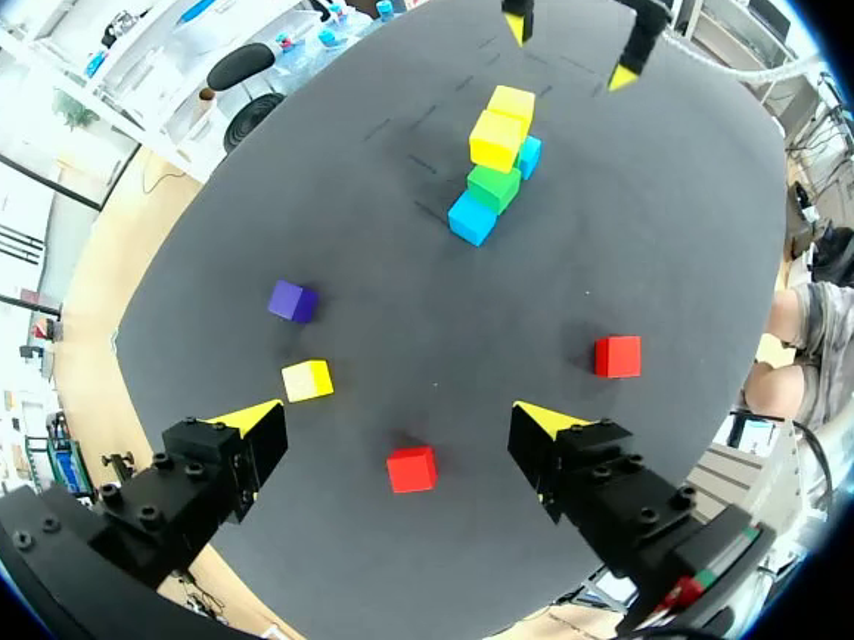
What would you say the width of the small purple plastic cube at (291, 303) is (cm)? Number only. 4.3
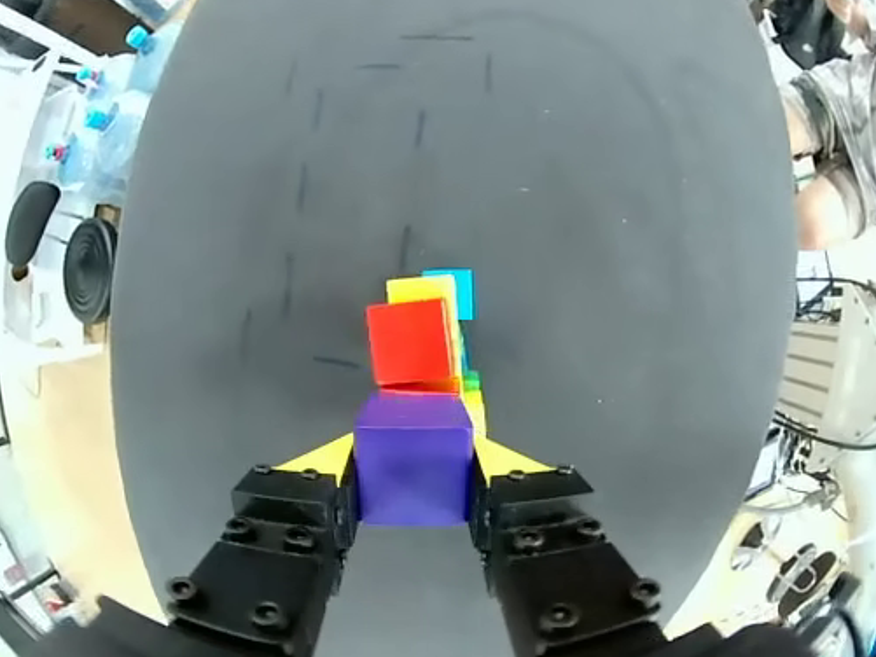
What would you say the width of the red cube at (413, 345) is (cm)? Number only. 3.0
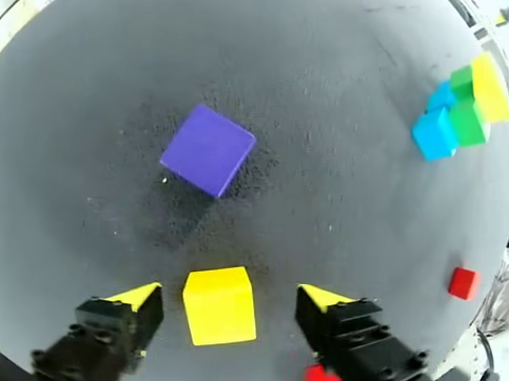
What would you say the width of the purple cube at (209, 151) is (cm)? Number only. 3.0
